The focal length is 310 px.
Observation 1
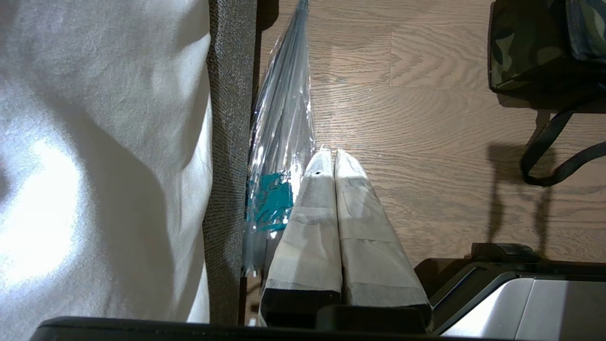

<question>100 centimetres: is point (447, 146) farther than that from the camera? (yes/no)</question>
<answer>no</answer>
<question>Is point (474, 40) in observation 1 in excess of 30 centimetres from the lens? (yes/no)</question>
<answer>yes</answer>
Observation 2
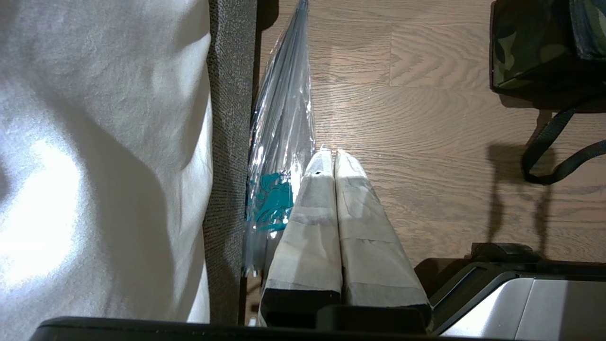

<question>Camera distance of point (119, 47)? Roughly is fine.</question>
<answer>roughly 17 centimetres</answer>
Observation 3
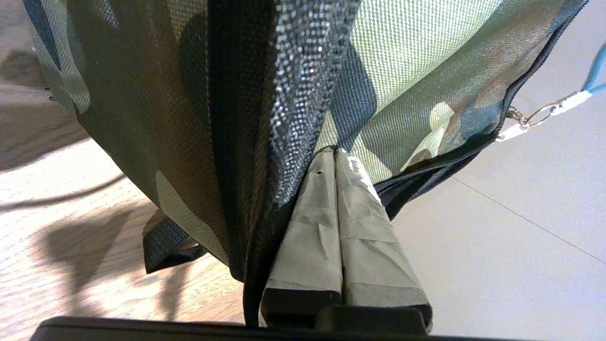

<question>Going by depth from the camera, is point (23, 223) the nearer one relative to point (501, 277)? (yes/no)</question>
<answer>yes</answer>
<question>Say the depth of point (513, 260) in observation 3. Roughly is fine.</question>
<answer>roughly 63 centimetres</answer>
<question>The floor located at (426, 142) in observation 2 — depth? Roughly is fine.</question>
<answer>roughly 62 centimetres</answer>
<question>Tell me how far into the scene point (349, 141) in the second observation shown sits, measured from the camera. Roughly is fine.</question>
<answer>roughly 62 centimetres</answer>
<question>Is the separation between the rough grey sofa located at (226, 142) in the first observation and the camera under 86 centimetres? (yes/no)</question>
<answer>yes</answer>
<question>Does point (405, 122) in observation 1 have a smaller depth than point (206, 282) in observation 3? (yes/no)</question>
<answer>no</answer>
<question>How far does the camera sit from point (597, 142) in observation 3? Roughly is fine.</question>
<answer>roughly 56 centimetres</answer>
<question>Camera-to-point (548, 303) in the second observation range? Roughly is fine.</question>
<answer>roughly 35 centimetres</answer>
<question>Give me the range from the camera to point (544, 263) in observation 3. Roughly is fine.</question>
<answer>roughly 60 centimetres</answer>
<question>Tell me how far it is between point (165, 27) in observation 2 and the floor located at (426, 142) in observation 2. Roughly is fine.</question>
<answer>roughly 54 centimetres</answer>
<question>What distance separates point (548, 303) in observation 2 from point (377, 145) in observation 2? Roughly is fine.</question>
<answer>roughly 37 centimetres</answer>
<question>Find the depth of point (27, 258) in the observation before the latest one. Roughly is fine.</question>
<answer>roughly 13 centimetres</answer>
